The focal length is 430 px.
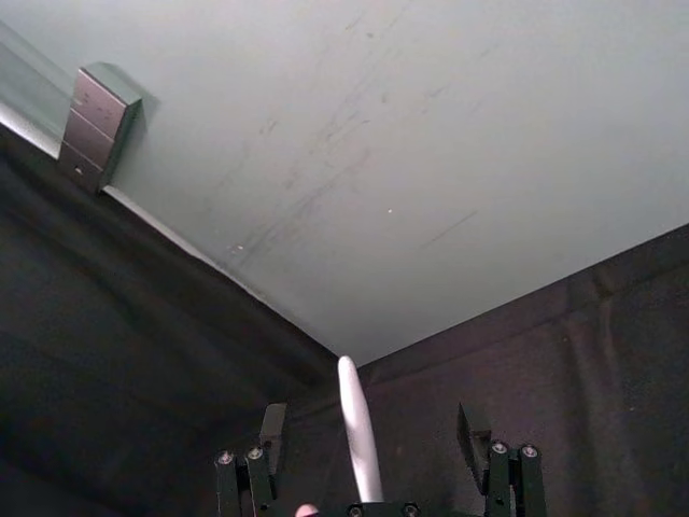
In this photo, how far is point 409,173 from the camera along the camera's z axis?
2.197ft

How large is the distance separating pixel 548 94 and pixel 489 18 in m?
0.12

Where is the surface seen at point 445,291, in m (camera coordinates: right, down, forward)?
(0.193, 0.061, 0.807)

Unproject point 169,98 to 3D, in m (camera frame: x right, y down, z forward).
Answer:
(-0.292, -0.269, 0.706)

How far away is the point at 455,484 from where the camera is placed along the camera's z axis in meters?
0.30

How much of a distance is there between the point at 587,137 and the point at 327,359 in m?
0.70

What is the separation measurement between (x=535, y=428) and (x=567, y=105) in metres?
0.43

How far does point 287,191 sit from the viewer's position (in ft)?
2.50

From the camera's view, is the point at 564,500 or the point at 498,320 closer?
the point at 564,500

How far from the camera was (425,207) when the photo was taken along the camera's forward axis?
2.299 ft

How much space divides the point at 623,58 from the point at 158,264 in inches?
34.06

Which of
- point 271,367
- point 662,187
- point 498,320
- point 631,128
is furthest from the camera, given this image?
point 271,367

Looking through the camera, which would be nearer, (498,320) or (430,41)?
(498,320)

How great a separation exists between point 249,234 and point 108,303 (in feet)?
1.06

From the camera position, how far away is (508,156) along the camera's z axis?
23.87 inches

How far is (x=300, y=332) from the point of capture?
3.258ft

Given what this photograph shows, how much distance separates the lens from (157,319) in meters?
0.90

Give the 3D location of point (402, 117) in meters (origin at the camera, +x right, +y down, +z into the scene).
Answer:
(0.085, -0.205, 0.615)

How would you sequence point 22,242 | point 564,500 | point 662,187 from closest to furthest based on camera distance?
point 564,500 → point 662,187 → point 22,242

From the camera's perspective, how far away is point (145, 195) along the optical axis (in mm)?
878

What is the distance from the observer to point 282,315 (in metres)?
1.00

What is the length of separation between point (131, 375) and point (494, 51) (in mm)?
870
